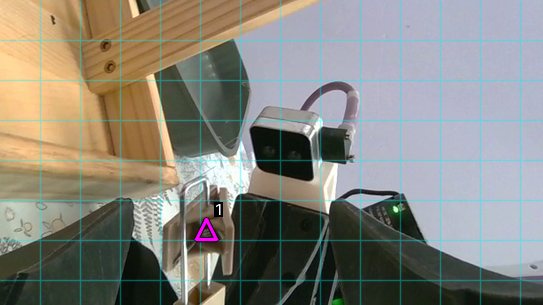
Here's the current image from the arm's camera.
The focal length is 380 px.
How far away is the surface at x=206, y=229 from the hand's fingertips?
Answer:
0.6 inches
